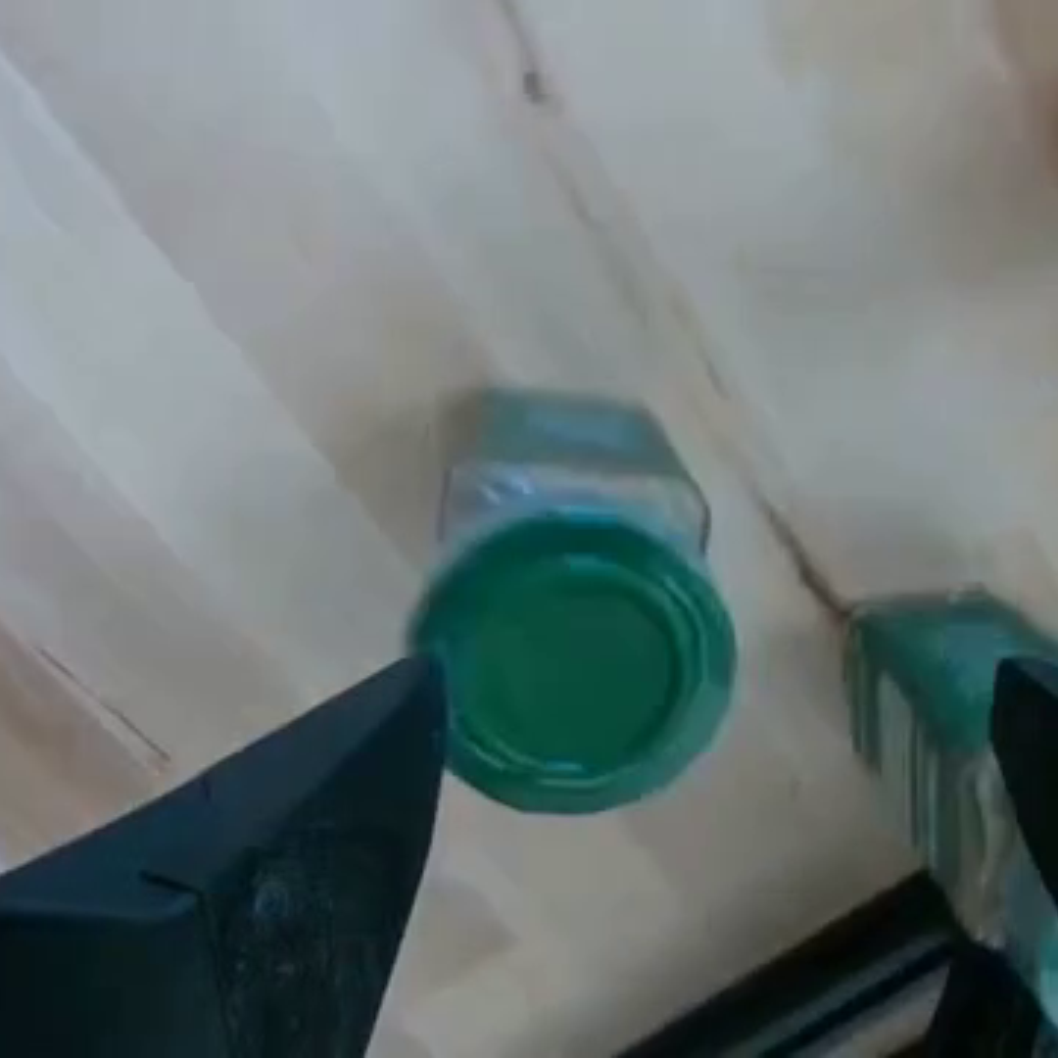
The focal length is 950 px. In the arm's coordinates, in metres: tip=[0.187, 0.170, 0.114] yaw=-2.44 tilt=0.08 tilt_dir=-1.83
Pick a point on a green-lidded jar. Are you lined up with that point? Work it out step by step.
Green-lidded jar: at (574, 630)
Spot straight below the gripper: (702, 632)
Error right in the image ≈ -0.017 m
Error up in the image ≈ 0.001 m
Image right, in the arm's axes = (cos(yaw), sin(yaw)) = (cos(-2.44), sin(-2.44)) = (-0.764, -0.645)
Image up, in the arm's axes = (-sin(yaw), cos(yaw)) = (0.645, -0.764)
Move = error right × image right + error up × image up = -0.017 × (-0.764, -0.645) + 0.001 × (0.645, -0.764) = (0.014, 0.010) m
Target = tip + move = (0.187, 0.170) + (0.014, 0.010) = (0.201, 0.180) m
Length of the move = √(0.014² + 0.010²) = 0.017 m
Lined up (within 0.02 m)? 0.017 < 0.02, so yes
